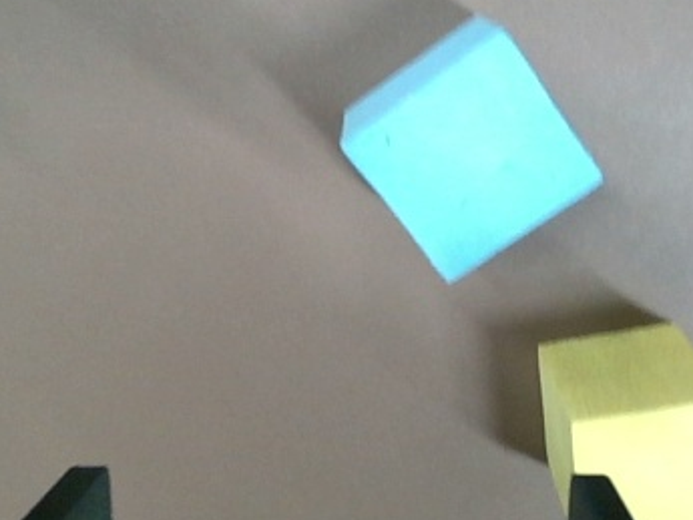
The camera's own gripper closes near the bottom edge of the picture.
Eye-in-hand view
To center on the yellow block at 645,432, the arm must translate right.
The TCP reaches the light blue block at 475,151 after a tool-frame translation of 37 millimeters right, 76 millimeters up and 86 millimeters forward.
The forward offset of the yellow block at 645,432 from the gripper's fingertips along the gripper's pointing direction is 112 millimeters.
